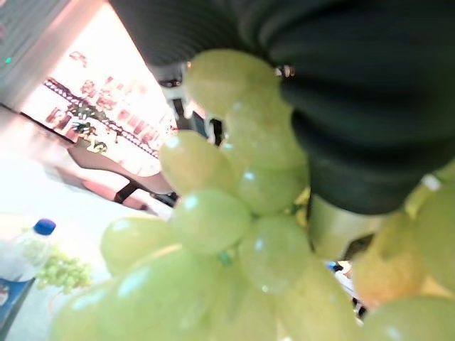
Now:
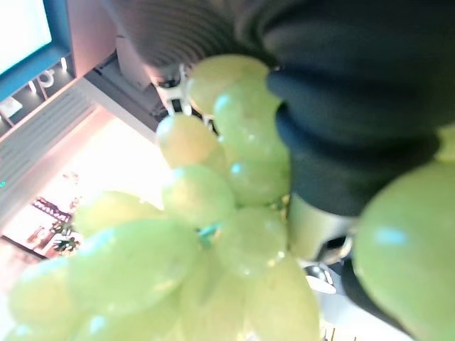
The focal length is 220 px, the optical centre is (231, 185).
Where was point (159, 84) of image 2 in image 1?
on the gripper
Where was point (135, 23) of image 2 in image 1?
on the gripper
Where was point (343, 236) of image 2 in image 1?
on the gripper
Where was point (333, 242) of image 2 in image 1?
on the gripper
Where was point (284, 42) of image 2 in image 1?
on the gripper
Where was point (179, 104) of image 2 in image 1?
on the gripper
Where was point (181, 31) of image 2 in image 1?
on the gripper
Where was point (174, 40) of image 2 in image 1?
on the gripper
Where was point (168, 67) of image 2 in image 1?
on the gripper
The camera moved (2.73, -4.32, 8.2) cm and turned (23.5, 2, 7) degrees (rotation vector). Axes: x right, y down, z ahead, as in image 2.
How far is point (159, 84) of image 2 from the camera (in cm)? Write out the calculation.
In image 1: it moves with the camera, so can't triangulate
Depth by eye ≈ 9.0 cm
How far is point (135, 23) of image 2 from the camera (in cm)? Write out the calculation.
In image 1: it moves with the camera, so can't triangulate
Depth by eye ≈ 6.2 cm
